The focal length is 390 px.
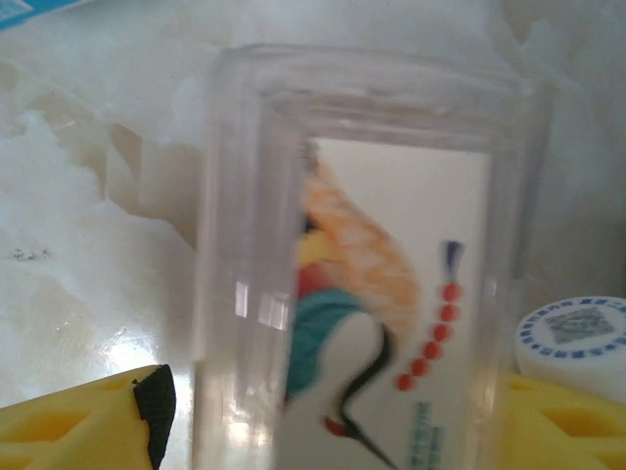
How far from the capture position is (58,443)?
5.9 centimetres

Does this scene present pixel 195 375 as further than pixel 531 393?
Yes

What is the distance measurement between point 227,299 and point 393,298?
7.0 centimetres

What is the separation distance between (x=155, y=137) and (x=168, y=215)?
0.02 meters

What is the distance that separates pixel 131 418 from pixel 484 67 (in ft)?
0.41

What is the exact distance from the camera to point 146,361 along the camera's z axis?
0.12m

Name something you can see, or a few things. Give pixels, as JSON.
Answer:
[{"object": "clear bottle", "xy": [372, 274]}]

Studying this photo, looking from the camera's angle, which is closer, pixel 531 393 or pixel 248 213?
pixel 531 393

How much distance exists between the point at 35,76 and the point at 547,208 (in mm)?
151

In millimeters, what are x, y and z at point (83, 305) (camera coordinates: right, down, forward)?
(-67, 19, 111)

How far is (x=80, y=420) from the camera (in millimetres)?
68

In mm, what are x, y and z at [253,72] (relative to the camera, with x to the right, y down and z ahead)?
(-16, -46, 106)

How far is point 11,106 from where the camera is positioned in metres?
0.10

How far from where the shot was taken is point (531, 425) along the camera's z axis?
0.210ft

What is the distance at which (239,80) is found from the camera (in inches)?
4.17

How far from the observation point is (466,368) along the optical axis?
2.32 inches

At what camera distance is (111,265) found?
0.362ft
